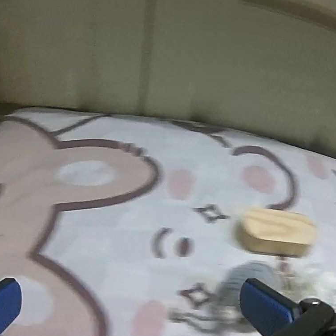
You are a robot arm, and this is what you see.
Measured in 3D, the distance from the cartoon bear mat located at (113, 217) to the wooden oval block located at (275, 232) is 7.0 in.
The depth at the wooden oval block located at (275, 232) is 13.4 in.
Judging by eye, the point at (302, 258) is 13.5 in from the camera.
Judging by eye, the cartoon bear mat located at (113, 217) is 14.3 in from the camera.
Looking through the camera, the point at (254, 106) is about 17.6 in away.
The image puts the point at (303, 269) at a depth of 13.1 in.
